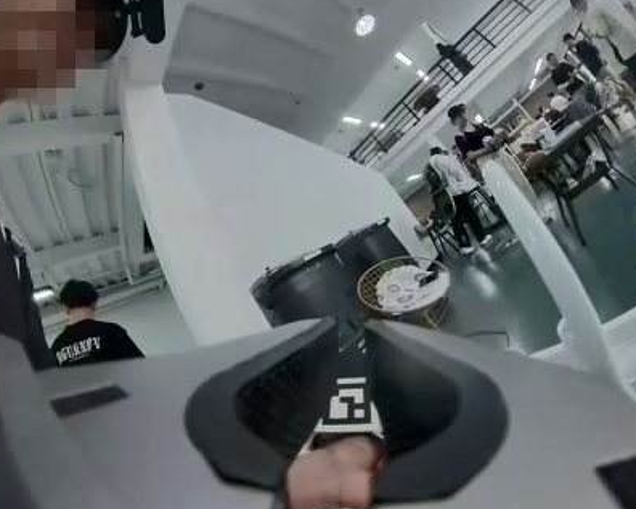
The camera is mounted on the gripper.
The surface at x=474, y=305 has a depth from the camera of 1.7m.
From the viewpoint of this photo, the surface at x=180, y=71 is 4.1m away.
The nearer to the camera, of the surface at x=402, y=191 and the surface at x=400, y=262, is the surface at x=400, y=262.
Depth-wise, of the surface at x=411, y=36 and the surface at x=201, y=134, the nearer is the surface at x=201, y=134.
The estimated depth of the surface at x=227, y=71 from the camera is 4.6m.
